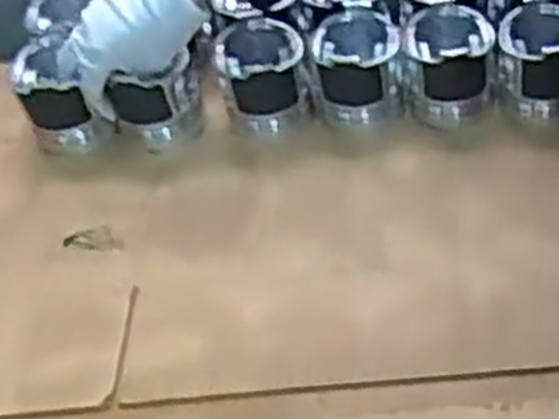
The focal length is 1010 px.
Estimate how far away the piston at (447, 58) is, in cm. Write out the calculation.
Opposite edges: (449, 2), (449, 128)
Physical size ≈ 12.2 cm
Size in the image = 128 − 2 = 126 px
Distance from the camera = focal length × physical size / size in the image = 1010 × 12.2 / 126 = 97.8 cm
